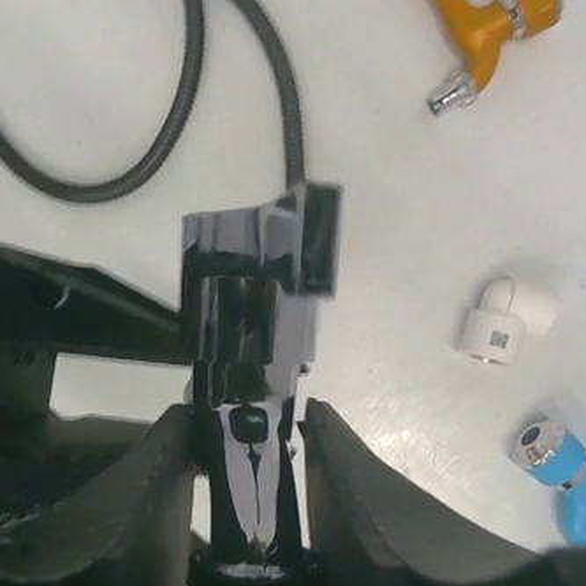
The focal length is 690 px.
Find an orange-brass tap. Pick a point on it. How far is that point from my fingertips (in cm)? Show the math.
Where the fingertips would meet: at (248, 413), depth ≈ 14.9 cm
Orange-brass tap: at (486, 16), depth ≈ 44.9 cm
Forward = object depth - fingertip depth = 44.9 - 14.9 = 30.0 cm
Right of the fingertips ≈ 15.4 cm
Down from the fingertips ≈ -22.5 cm
Total distance = √(forward² + right² + down²) = √(30.0² + 15.4² + (-22.5)²) = 40.5 cm
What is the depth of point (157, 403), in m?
0.48
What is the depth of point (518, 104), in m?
0.47
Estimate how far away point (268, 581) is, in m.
0.11
